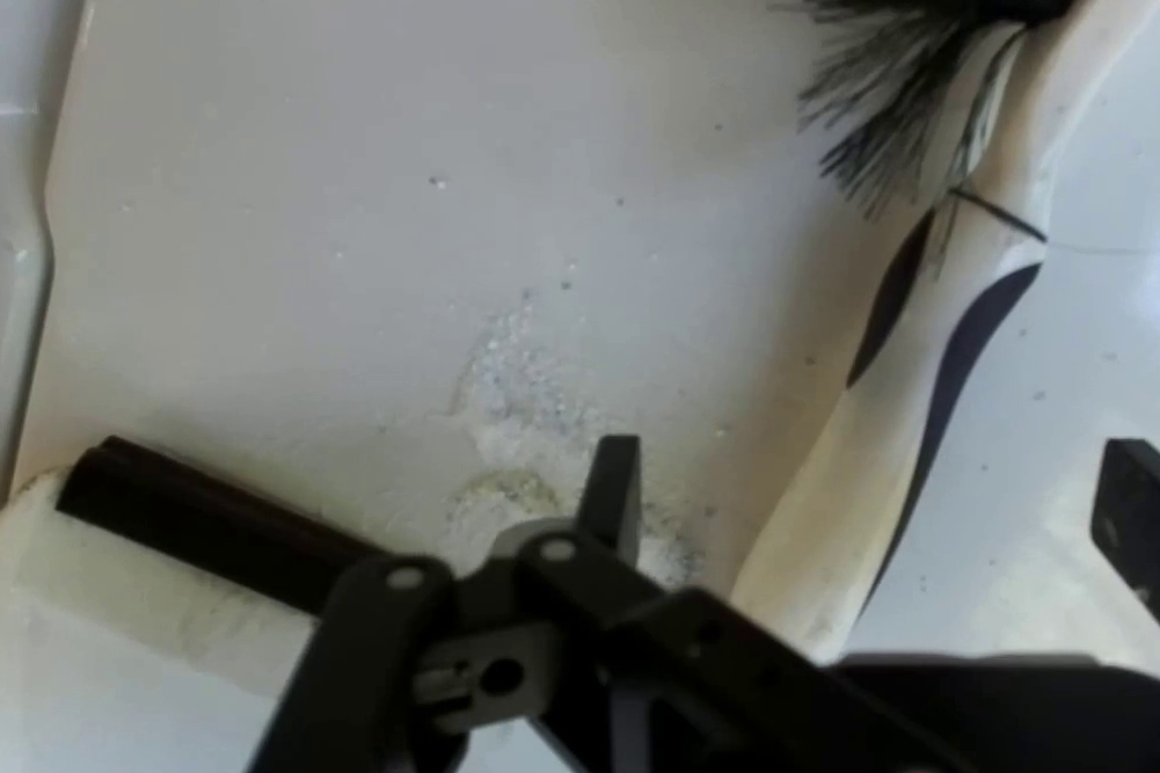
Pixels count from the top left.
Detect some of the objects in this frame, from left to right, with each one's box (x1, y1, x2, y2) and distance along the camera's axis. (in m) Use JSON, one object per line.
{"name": "black plastic part", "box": [57, 437, 384, 615], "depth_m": 0.180}
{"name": "black plastic part", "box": [846, 211, 934, 387], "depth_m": 0.172}
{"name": "black plastic part", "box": [875, 264, 1039, 585], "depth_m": 0.162}

